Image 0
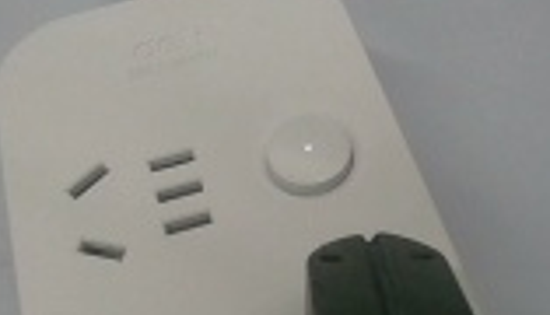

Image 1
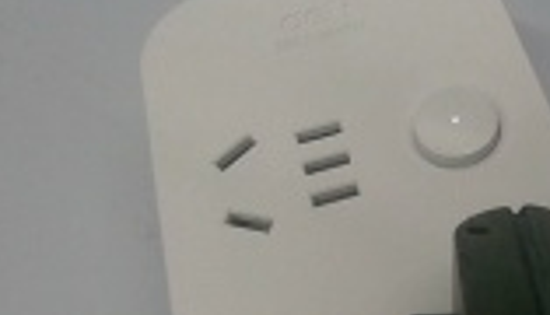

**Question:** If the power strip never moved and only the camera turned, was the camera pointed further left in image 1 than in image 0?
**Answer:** yes

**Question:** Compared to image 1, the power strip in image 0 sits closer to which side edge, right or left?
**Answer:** left

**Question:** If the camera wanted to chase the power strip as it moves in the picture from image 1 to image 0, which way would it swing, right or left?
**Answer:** left

